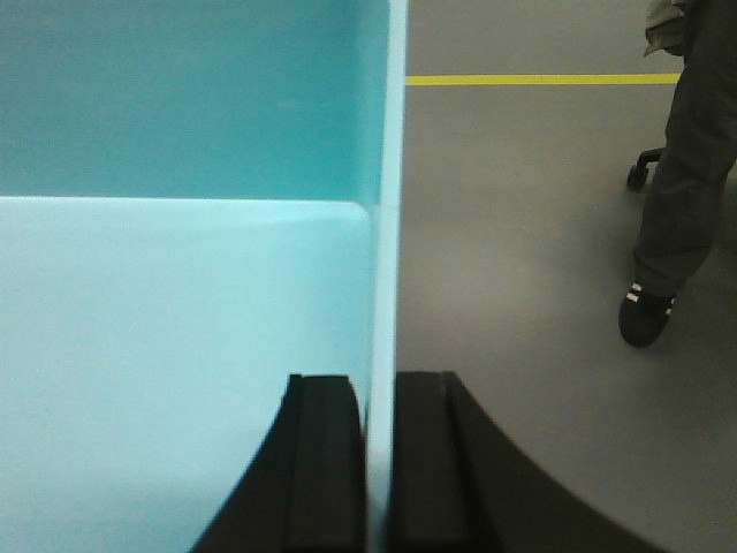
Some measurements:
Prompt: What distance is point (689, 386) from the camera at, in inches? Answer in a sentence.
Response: The depth of point (689, 386) is 52.3 inches.

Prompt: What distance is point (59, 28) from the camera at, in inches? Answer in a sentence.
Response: From where the picture was taken, point (59, 28) is about 8.5 inches away.

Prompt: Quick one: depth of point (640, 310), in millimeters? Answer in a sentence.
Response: The distance from the camera to point (640, 310) is 1381 millimeters.

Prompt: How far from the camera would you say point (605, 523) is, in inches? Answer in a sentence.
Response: Measured from the camera, point (605, 523) is 2.7 inches away.

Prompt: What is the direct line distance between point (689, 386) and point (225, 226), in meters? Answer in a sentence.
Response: The distance from point (689, 386) to point (225, 226) is 1.381 meters.

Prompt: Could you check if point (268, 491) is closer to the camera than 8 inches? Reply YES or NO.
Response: YES

